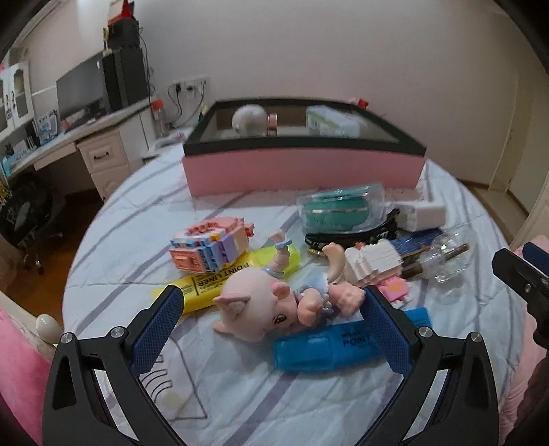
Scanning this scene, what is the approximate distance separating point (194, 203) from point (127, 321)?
12.8cm

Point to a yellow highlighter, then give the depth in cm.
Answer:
(213,285), 12.4 cm

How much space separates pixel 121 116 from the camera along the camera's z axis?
720mm

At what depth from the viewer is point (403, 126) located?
1.317 m

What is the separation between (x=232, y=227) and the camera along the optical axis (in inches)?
5.41

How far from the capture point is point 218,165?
0.193 metres

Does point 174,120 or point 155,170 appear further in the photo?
point 174,120

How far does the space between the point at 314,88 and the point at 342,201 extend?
52.77 inches

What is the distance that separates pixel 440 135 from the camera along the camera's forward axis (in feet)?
4.410

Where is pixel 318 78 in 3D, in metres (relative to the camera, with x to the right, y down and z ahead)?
(0.314, -0.949, 1.094)

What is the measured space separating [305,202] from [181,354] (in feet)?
0.453

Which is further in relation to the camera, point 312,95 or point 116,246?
point 312,95

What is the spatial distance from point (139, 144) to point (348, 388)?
1259mm

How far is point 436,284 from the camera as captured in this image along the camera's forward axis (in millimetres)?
126

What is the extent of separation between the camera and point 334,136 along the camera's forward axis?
0.185 m

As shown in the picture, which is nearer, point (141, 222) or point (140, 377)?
point (140, 377)

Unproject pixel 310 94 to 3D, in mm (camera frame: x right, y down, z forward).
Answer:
(265, -855, 1172)

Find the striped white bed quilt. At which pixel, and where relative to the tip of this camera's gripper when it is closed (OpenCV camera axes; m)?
(137, 240), offset (-0.116, -0.022, 0.030)

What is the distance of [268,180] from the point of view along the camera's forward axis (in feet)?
0.689
